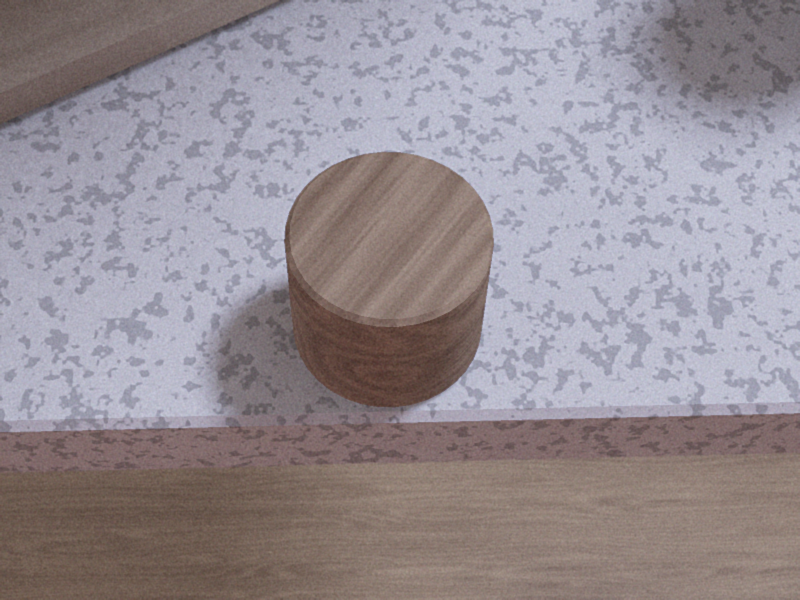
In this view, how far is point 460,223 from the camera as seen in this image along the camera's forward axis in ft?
0.963

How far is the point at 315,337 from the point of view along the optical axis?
0.299 m

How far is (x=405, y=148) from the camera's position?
35.4 cm

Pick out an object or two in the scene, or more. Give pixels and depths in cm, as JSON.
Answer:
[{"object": "cylinder", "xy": [388, 277], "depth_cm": 28.6}]

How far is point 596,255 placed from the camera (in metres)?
0.338

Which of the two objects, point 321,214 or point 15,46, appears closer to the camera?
point 321,214

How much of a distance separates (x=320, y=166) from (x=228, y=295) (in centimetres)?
4.5

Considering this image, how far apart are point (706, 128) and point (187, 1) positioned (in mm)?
142

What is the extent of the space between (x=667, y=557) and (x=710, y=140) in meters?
0.984

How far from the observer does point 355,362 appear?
0.297m

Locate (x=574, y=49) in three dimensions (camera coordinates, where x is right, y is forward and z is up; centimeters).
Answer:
(4.8, 37.2, 6.9)

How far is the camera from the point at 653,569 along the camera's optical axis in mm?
1276

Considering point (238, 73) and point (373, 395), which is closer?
point (373, 395)

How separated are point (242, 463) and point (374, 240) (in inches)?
2.96

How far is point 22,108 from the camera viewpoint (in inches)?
13.86

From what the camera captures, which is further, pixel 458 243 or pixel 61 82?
pixel 61 82

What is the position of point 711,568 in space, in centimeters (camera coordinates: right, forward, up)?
(29.4, 127.7, -25.4)

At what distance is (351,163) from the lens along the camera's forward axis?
0.301 m
